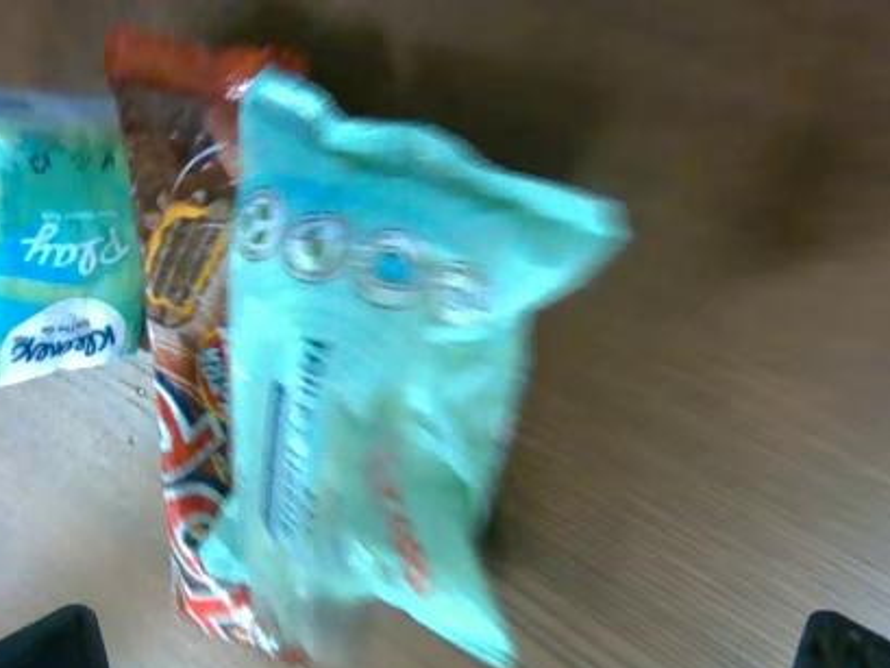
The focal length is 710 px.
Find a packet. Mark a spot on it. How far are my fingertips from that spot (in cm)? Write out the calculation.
Where the fingertips would meet: at (444, 648), depth ≈ 9.5 cm
Packet: at (33, 270), depth ≈ 17.7 cm
Forward = object depth − fingertip depth = 17.7 − 9.5 = 8.2 cm
Right of the fingertips ≈ -10.4 cm
Down from the fingertips ≈ -6.5 cm
Distance = √(forward² + right² + down²) = √(8.2² + (-10.4)² + (-6.5)²) = 14.8 cm
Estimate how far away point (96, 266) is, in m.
0.190
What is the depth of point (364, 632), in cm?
21.6
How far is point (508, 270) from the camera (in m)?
0.124
